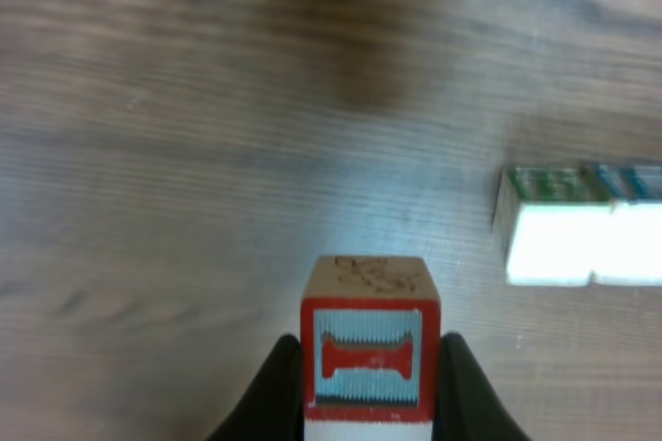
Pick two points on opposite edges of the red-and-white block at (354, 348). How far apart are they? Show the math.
True size ≈ 2.9 cm
Opposite edges: (303, 348), (438, 348)
Size in the image = 438 − 303 = 135 px
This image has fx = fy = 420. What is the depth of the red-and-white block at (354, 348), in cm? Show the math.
Depth = focal length × true size / size in the image = 420 × 2.9 / 135 = 9.0 cm
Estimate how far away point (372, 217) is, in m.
0.176
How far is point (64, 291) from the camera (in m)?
0.214
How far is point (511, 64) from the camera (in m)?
0.139
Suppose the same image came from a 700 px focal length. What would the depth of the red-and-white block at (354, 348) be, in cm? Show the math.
Depth = focal length × true size / size in the image = 700 × 2.9 / 135 = 15.0 cm
